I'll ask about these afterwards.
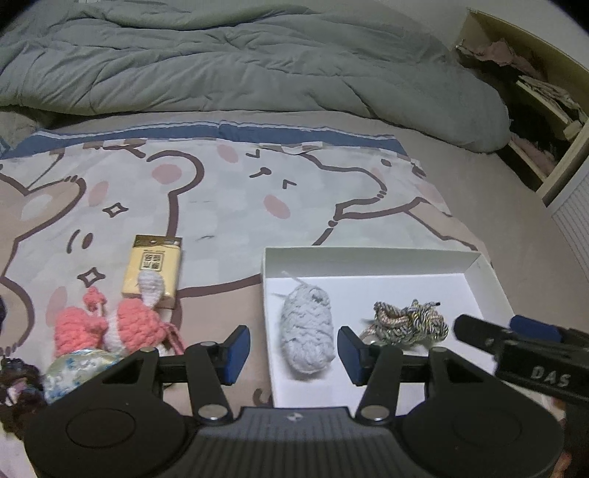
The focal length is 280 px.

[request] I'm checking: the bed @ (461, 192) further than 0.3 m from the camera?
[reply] Yes.
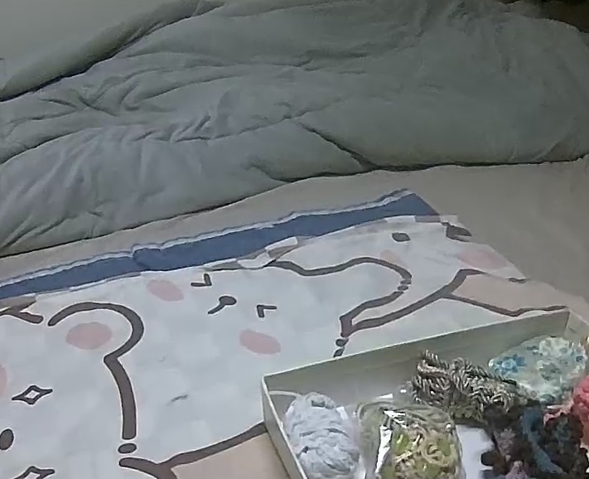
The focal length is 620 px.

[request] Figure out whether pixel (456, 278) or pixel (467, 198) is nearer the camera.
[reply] pixel (456, 278)
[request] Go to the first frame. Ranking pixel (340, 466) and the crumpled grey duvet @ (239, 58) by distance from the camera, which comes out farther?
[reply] crumpled grey duvet @ (239, 58)
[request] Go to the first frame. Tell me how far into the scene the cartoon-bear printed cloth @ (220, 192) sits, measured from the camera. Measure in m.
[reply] 0.35
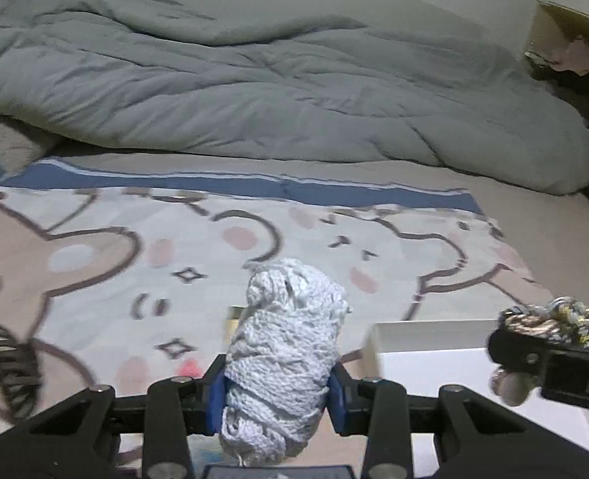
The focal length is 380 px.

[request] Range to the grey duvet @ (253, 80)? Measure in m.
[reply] 0.76
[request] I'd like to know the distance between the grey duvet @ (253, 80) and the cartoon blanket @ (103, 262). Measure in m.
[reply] 0.53
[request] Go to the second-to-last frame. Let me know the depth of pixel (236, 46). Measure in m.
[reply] 1.14
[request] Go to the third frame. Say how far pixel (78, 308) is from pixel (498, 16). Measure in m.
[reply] 1.60
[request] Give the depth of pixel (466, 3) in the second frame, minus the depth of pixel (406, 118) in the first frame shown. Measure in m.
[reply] 0.69
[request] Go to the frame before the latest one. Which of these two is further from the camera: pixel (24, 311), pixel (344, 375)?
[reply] pixel (24, 311)
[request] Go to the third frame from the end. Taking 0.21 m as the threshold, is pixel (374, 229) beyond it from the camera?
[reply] Yes.
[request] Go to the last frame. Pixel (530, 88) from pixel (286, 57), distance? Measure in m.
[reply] 0.84
